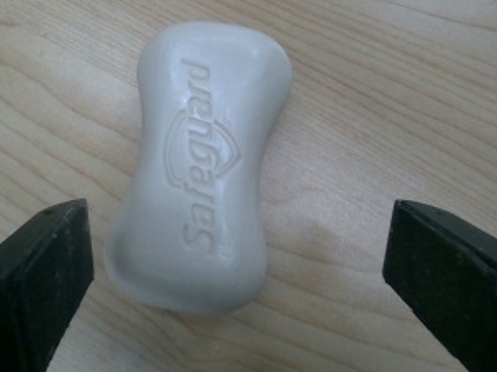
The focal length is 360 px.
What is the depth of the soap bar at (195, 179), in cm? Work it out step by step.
True size ≈ 9.1 cm
Endpoints: (179, 311), (216, 23)
Size in the image = √((216 − 179)² + (311 − 23)²) = 290 px
Distance = focal length × true size / size in the image = 360 × 9.1 / 290 = 11.3 cm
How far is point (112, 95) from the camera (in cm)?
14.0
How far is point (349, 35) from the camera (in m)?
0.139
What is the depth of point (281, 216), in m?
0.132
